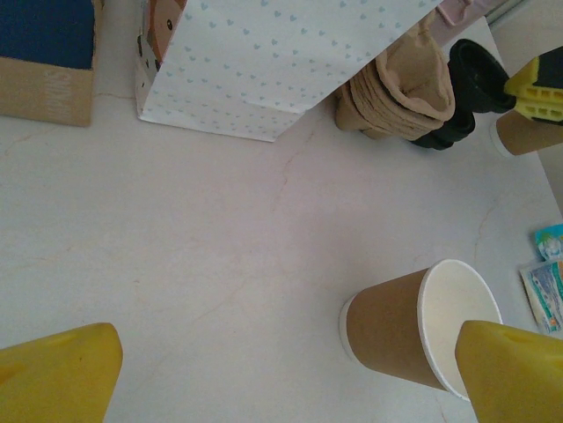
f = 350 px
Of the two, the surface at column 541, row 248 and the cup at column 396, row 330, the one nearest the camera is the cup at column 396, row 330.
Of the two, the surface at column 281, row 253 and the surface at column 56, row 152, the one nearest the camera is the surface at column 56, row 152.
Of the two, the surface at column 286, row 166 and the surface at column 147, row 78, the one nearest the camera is the surface at column 147, row 78.
